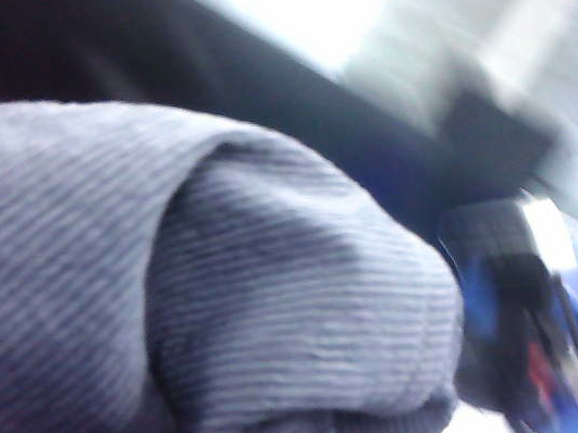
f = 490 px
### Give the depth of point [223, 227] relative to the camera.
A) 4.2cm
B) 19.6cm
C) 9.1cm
C)

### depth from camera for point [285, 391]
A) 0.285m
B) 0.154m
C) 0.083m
C)

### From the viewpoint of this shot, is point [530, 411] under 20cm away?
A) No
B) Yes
A)

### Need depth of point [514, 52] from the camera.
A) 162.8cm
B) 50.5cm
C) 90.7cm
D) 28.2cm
C)

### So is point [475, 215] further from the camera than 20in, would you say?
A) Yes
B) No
B)

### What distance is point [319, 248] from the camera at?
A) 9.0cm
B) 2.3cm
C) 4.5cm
A)

